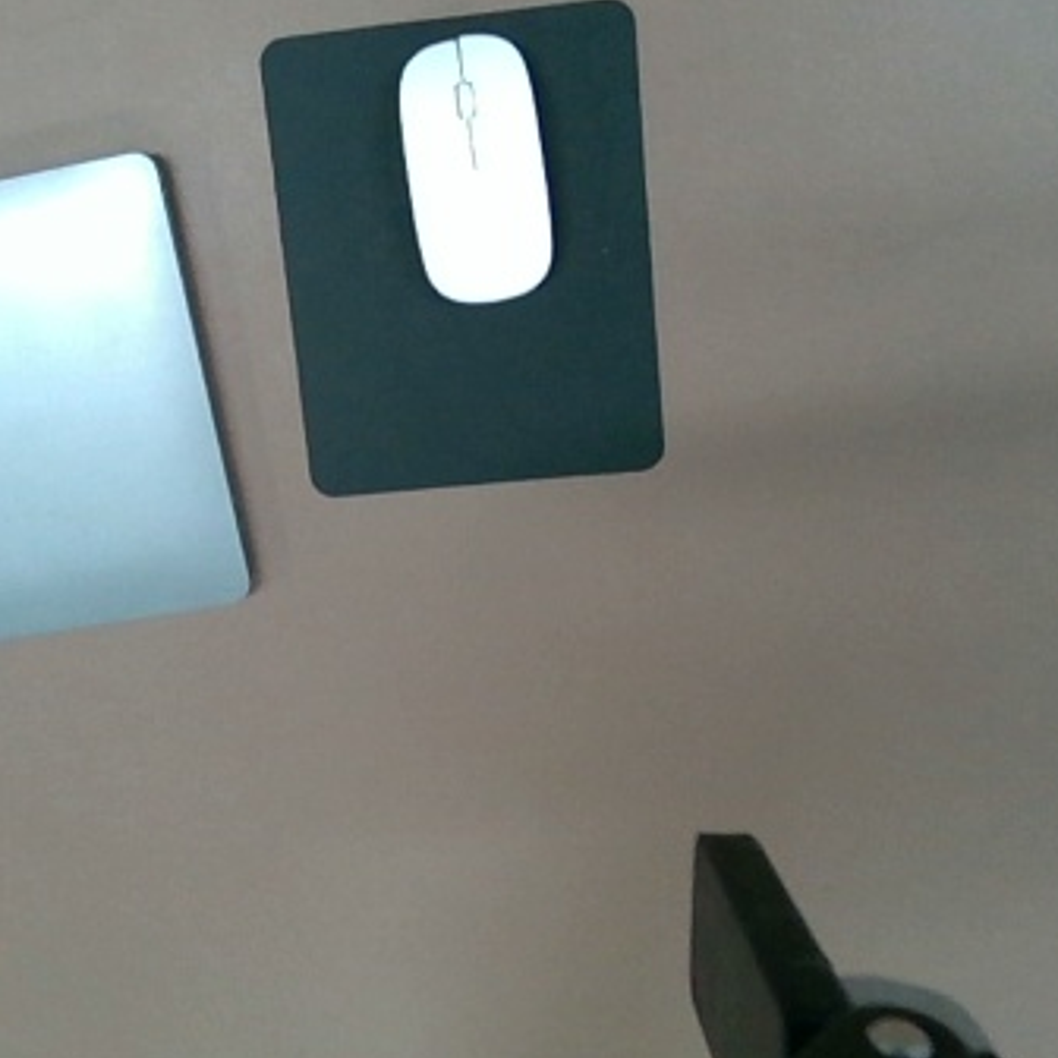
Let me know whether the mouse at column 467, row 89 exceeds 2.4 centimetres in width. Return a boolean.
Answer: true
